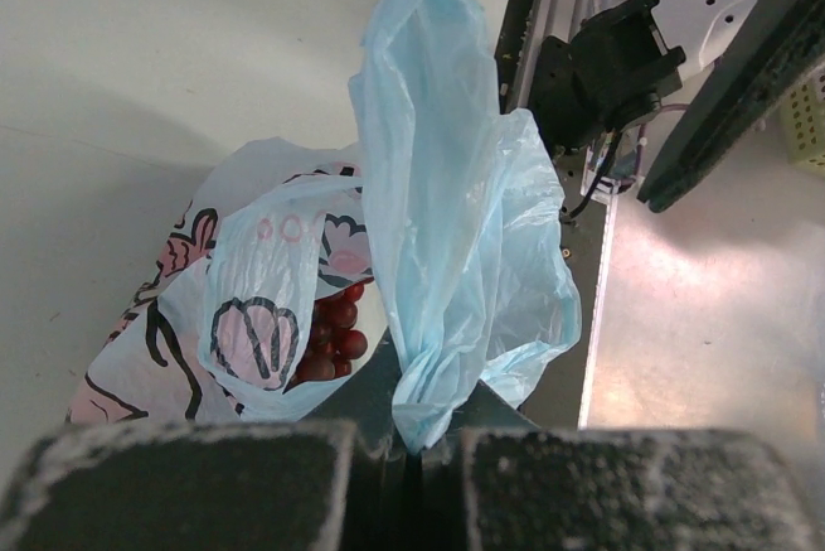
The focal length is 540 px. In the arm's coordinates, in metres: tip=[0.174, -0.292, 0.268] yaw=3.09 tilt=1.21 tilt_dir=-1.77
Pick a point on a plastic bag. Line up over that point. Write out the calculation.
Plastic bag: at (462, 198)
Where the gripper would land: (288, 392)
Offset right in the image ≈ -0.017 m, ignoring height (the point only appears right of the landing spot because of the viewpoint)
Offset up in the image ≈ 0.008 m
Image right, in the arm's axes = (cos(yaw), sin(yaw)) = (cos(3.09), sin(3.09)) = (-0.999, 0.052)
Image up, in the arm's axes = (-sin(yaw), cos(yaw)) = (-0.052, -0.999)
Move = offset right × image right + offset up × image up = -0.017 × (-0.999, 0.052) + 0.008 × (-0.052, -0.999) = (0.017, -0.009) m
New position = tip + move = (0.174, -0.292) + (0.017, -0.009) = (0.191, -0.301) m
Length of the move = √(0.017² + (-0.009)²) = 0.019 m
Lined up before moving (within 0.02 m)? 0.019 < 0.02, so yes
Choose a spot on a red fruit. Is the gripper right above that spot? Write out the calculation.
Red fruit: at (340, 312)
Where the gripper would land: (288, 392)
Offset right in the image ≈ 0.018 m
Offset up in the image ≈ 0.043 m
Image right, in the arm's axes = (cos(yaw), sin(yaw)) = (cos(3.09), sin(3.09)) = (-0.999, 0.052)
Image up, in the arm's axes = (-sin(yaw), cos(yaw)) = (-0.052, -0.999)
Move = offset right × image right + offset up × image up = 0.018 × (-0.999, 0.052) + 0.043 × (-0.052, -0.999) = (-0.020, -0.042) m
New position = tip + move = (0.174, -0.292) + (-0.020, -0.042) = (0.154, -0.334) m
Length of the move = √((-0.020)² + (-0.042)²) = 0.047 m
Lined up (within 0.02 m)? 0.047 ≥ 0.02, so no
